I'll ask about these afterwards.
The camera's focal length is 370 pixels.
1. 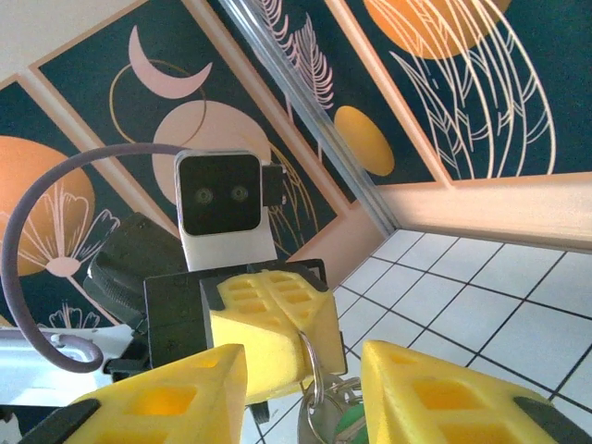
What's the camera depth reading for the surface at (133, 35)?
roughly 723 mm
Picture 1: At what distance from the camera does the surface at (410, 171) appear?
roughly 726 mm
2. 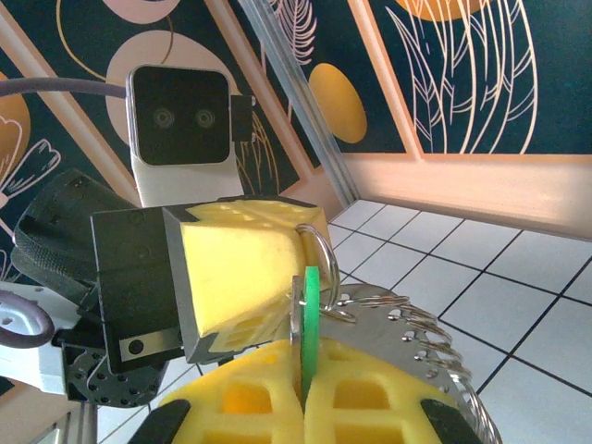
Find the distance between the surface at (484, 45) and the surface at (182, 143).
roughly 438 mm
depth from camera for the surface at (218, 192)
roughly 183 mm
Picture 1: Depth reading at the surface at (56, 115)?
roughly 690 mm
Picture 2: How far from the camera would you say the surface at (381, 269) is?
roughly 623 mm
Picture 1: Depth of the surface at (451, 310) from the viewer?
roughly 553 mm
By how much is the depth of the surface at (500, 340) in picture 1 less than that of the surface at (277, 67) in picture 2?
331 mm
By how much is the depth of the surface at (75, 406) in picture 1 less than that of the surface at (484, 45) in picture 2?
384 mm
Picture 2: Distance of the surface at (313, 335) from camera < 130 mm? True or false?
true
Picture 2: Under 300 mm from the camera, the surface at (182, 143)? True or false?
true
